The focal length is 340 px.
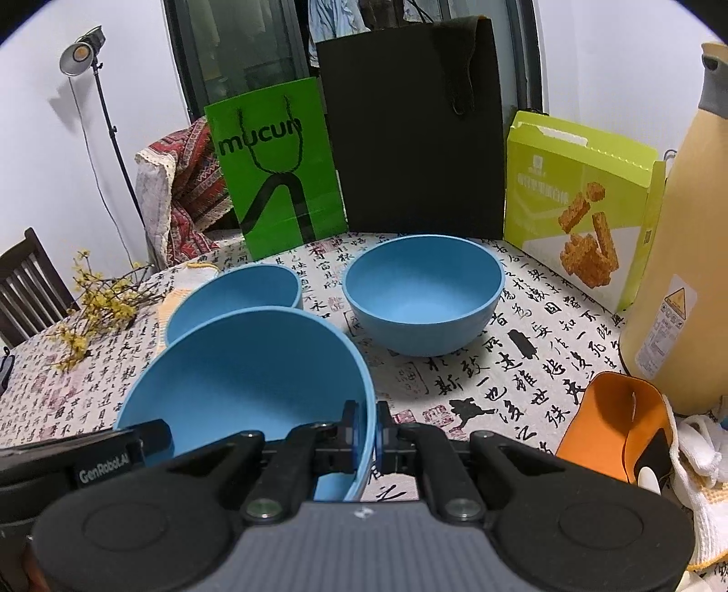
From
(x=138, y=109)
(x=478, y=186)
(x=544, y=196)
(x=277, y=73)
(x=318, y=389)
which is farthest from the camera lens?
(x=277, y=73)

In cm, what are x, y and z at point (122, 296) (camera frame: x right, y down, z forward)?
(-42.0, -5.5, 47.3)

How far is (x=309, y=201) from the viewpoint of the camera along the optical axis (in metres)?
0.514

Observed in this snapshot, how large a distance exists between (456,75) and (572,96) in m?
2.477

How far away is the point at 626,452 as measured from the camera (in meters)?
0.191

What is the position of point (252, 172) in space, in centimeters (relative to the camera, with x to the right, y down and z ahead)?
(-17.1, -23.6, 45.3)

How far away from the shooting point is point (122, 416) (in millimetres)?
143

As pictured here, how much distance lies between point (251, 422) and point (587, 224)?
382 mm

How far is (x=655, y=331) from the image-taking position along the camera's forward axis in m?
0.207

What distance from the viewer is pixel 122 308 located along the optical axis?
444mm

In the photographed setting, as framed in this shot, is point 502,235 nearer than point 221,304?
No

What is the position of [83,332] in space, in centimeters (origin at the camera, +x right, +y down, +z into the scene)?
(-50.4, 0.7, 44.8)

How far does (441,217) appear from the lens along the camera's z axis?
0.485 meters

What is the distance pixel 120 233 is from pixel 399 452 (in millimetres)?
2062

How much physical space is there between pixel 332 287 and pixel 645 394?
0.373 m

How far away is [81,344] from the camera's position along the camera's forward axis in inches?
15.95

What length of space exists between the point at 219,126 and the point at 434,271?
36.9cm

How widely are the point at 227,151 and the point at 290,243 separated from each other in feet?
0.622

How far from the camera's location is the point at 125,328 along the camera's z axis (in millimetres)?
462

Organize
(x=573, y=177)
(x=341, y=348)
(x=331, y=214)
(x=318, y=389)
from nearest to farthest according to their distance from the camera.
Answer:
1. (x=341, y=348)
2. (x=318, y=389)
3. (x=573, y=177)
4. (x=331, y=214)

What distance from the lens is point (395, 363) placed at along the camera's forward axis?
12.61 inches

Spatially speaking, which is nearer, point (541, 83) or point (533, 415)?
point (533, 415)

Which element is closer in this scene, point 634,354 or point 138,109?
point 634,354
